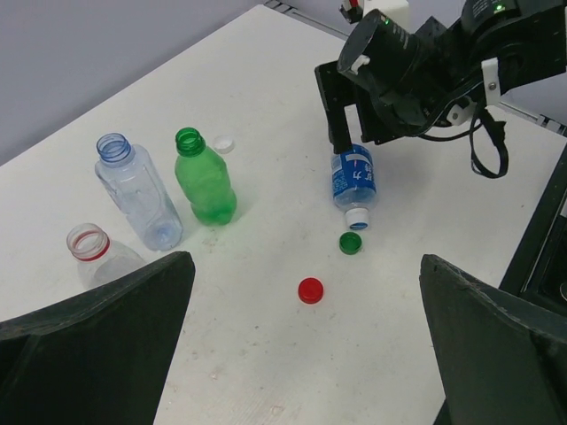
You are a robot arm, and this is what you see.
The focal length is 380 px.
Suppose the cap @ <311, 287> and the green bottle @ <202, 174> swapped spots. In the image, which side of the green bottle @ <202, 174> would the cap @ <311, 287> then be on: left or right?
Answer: left
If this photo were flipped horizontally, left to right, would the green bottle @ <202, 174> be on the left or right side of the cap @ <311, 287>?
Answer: right
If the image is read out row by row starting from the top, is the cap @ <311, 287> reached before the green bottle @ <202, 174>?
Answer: no
